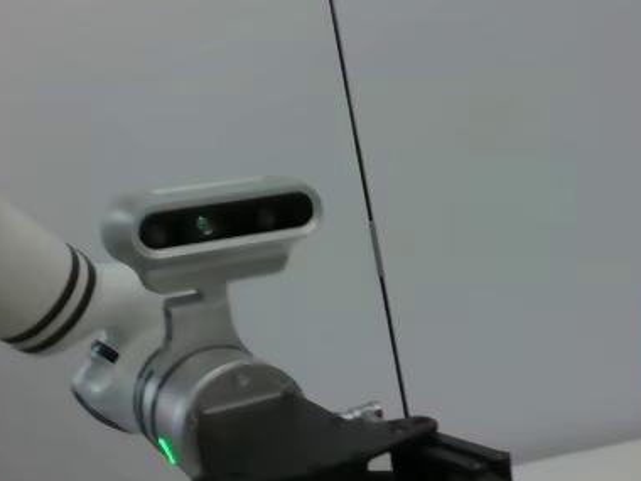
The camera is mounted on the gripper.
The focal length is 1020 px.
How far apart are the spot at (432, 159) and the spot at (542, 22) in real space, point to point?
1: 69 millimeters 2: 308 millimeters 3: 146 millimeters
3
Which has more distance from the camera: the spot at (2, 309) or the spot at (613, 100)?
1: the spot at (613, 100) 2: the spot at (2, 309)
1
what is distance of the spot at (542, 22) to the camera
1: 834 millimeters 2: 1785 millimeters
1
What distance is the spot at (333, 257) from the camera at?
1: 4582 millimeters 2: 2610 millimeters 3: 847 millimeters 4: 1486 millimeters
3
So how far away from us is the spot at (432, 159) in this picture?
1: 842 millimeters 2: 523 millimeters
1
